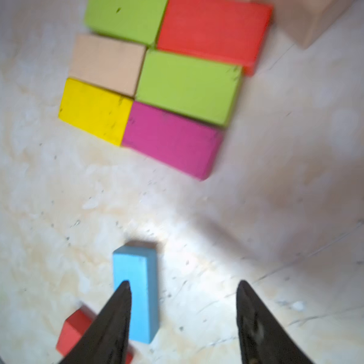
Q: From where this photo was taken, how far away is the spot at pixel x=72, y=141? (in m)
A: Approx. 0.166 m
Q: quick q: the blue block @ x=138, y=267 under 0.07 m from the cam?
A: No
